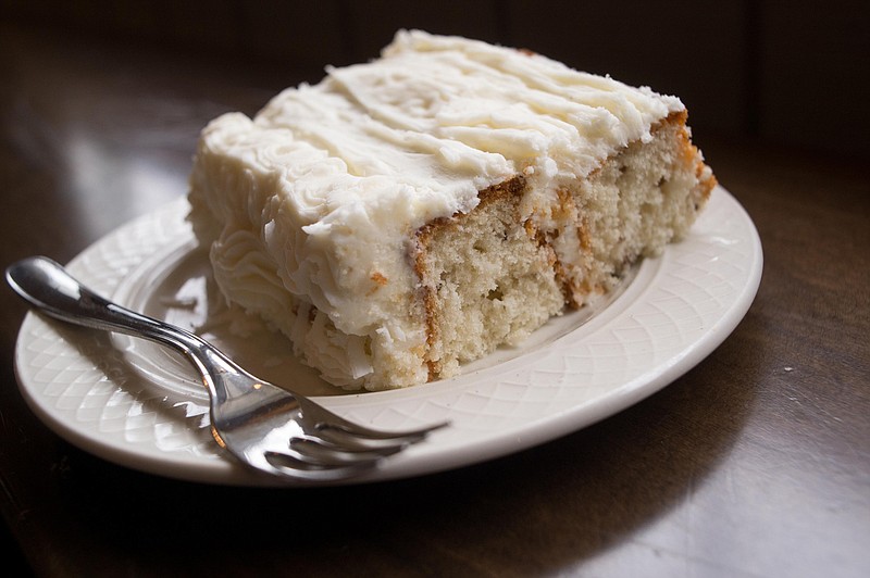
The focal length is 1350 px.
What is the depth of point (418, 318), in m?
0.313
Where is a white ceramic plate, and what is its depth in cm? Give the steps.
Position in the image: (477, 404)
Edges: (21, 382), (733, 328)
Size in pixels = √((733 - 21)² + (382 - 328)²) = 714 px
Physical size ≈ 16.3 cm
Depth = focal length · physical size / size in pixels = 1350 · 16.3 / 714 = 30.8 cm
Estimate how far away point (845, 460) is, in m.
0.278
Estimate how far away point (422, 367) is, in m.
0.314
